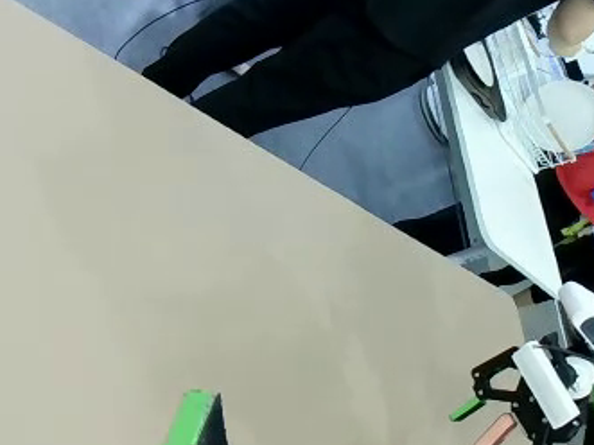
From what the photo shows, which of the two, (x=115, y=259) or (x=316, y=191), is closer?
(x=115, y=259)

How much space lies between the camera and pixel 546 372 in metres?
0.508

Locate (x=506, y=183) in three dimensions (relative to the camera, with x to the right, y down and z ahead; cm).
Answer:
(51.3, -9.6, 154.0)

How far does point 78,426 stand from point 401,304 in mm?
515

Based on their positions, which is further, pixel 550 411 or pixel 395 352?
pixel 395 352

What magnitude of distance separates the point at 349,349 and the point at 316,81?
0.660 meters

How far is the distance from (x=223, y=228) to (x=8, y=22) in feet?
0.874

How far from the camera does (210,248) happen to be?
1.892 ft

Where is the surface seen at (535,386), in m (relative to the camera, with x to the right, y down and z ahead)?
(0.198, 0.140, 0.511)

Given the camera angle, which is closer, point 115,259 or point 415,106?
point 115,259

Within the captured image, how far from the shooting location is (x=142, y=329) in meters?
0.480

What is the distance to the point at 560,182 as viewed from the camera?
6.699ft

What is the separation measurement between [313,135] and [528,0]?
4.969 feet

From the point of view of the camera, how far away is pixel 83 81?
1.684 feet

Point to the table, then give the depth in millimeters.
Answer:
[42,250], 432 millimeters

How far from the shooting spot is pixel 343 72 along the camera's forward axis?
1190 mm

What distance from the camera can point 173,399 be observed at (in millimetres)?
479

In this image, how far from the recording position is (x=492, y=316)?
110.5 cm
